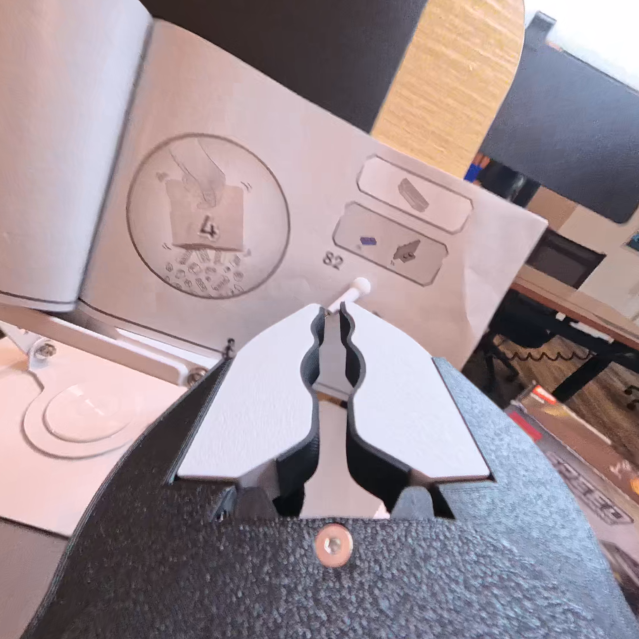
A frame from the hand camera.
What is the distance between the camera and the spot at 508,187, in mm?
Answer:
That's 283 millimetres.
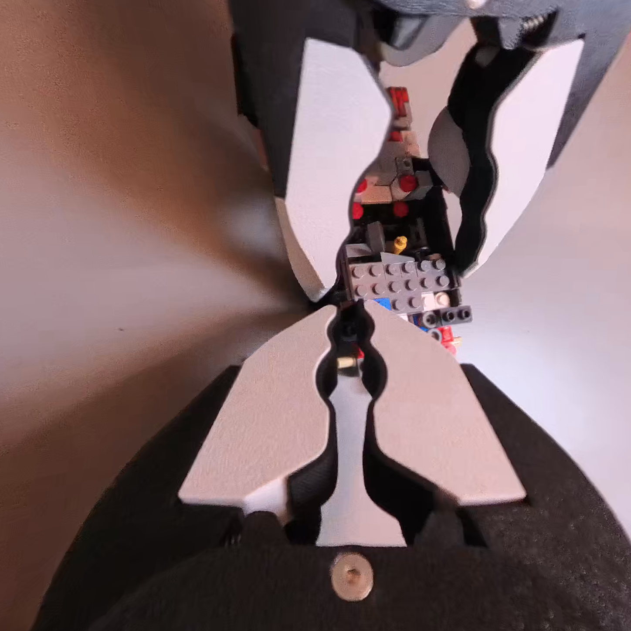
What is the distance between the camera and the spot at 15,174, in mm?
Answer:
That's 154 millimetres.
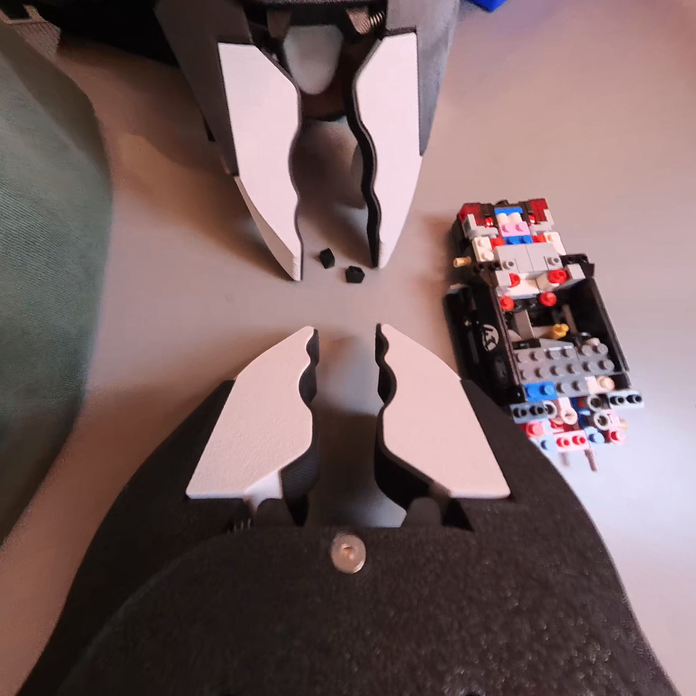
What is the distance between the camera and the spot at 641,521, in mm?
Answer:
That's 142 millimetres.
